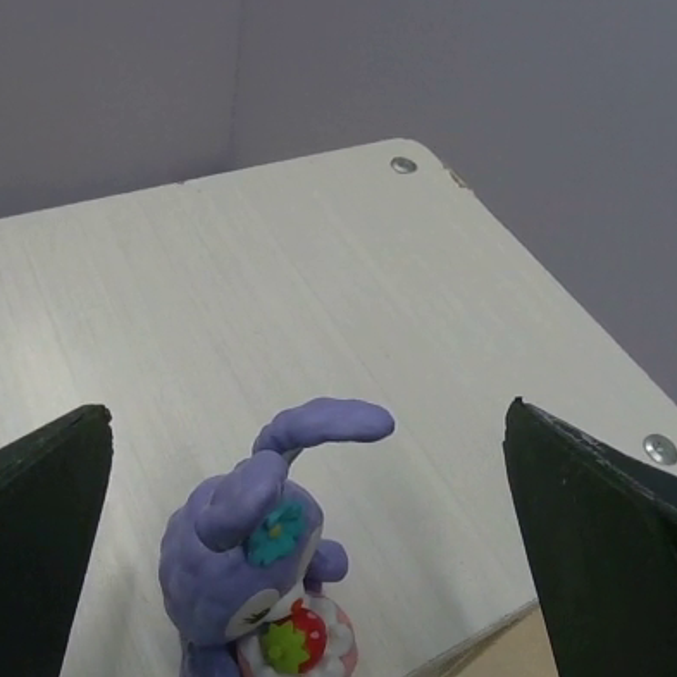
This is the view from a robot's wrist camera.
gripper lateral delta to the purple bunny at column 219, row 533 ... left: 13 mm
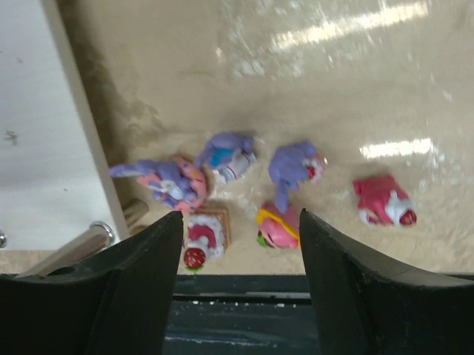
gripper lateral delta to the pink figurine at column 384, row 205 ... right: 111 mm
